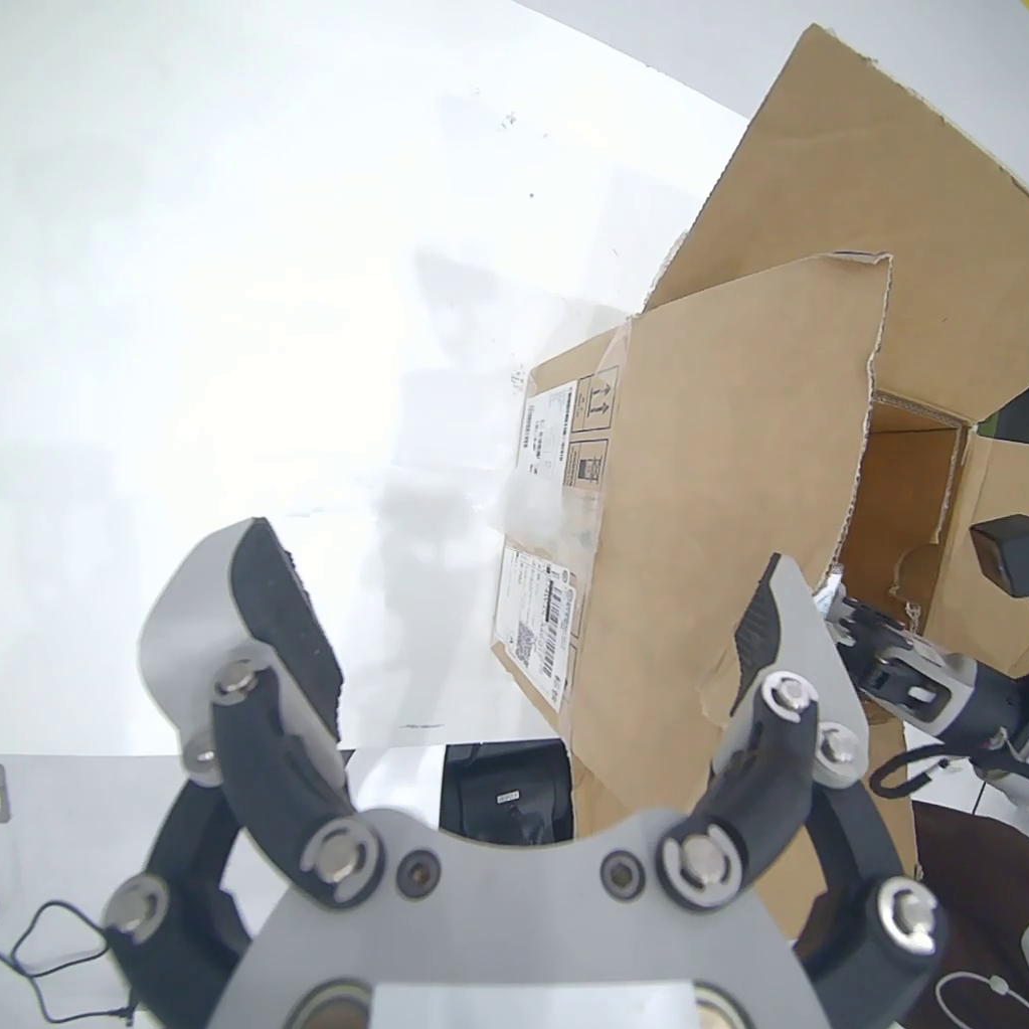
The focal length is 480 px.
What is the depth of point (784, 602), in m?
0.10
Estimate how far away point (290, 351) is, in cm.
33.0
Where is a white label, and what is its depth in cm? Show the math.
Pixel: (545, 433)
Edge pixels: (539, 475), (552, 389)
Apparent span = sqrt((552 - 539)^2 + (475 - 389)^2) = 87 px
Actual span ≈ 6.0 cm
Distance = focal length * actual span / apparent span = 480 * 6.0 / 87 = 33.1 cm
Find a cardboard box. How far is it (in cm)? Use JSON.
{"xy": [796, 392], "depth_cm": 15.7}
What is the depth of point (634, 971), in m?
0.05
